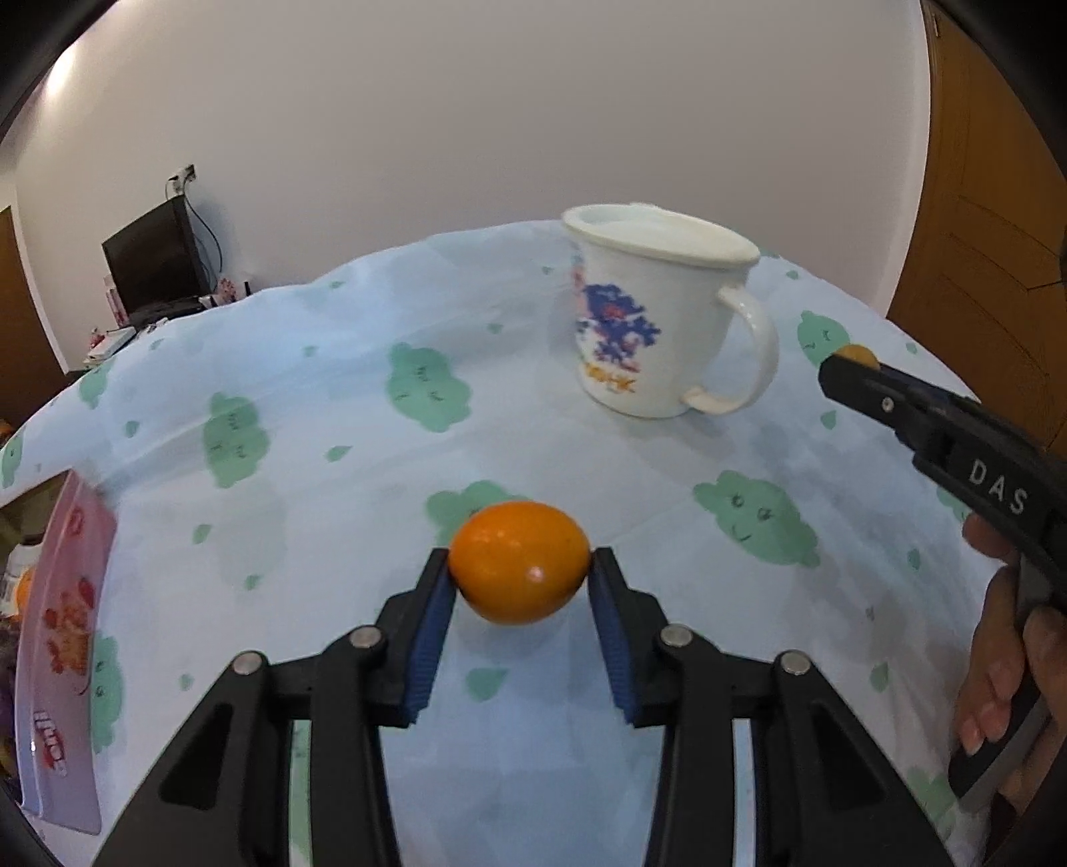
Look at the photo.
Quick check: how far is the mug seen at (657, 320) from the brown fruit seen at (856, 353)? Report lengths in centimetres. 9.1 cm
Does a 5 cm opening suffice to grasp the orange fruit seen at (519, 562) across its width? Write 1 for yes and 0 for no. 1
Which is nearest the camera out of the mug and the orange fruit seen at (519, 562)? The orange fruit
